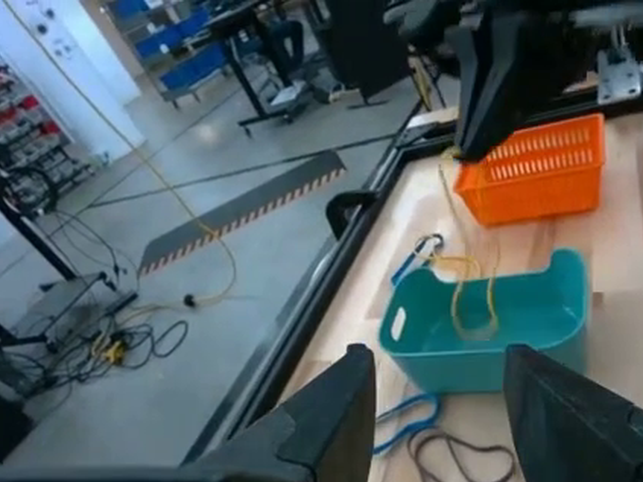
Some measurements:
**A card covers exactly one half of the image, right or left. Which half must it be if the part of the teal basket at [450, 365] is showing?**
left

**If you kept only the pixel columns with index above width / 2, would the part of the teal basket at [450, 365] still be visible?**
yes

